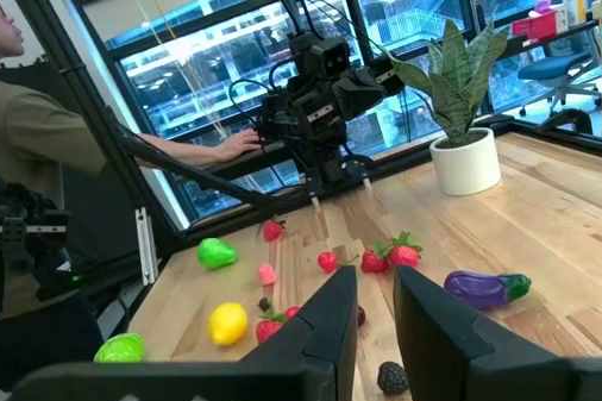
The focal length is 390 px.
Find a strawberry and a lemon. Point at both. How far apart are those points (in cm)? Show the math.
Strawberry: pixel (374, 257), depth ≈ 46.1 cm
Lemon: pixel (229, 320), depth ≈ 42.6 cm
Difference in the image plane ≈ 17.6 cm
Depth difference = 46.1 - 42.6 = 3.5 cm
Straight-line distance = √(difference in the image plane² + depth difference²) = √(17.6² + 3.5²) = 17.9 cm
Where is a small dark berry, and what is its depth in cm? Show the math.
Location: (392, 375)
Edges: (393, 362), (393, 394)
Size in pixels = 394 - 362 = 32 px
Physical size ≈ 2.3 cm
Distance from the camera = focal length × physical size / size in pixels = 390 × 2.3 / 32 = 28.0 cm
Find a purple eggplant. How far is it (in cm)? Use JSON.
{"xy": [487, 292], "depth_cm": 33.5}
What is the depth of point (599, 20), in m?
3.042
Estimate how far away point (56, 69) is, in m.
0.623
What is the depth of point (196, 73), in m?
3.256
